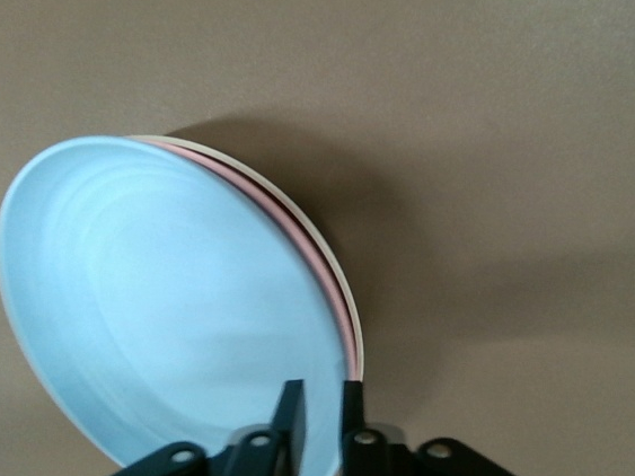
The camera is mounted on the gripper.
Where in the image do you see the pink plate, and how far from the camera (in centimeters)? (316, 271), 16.6cm
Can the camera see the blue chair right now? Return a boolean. False
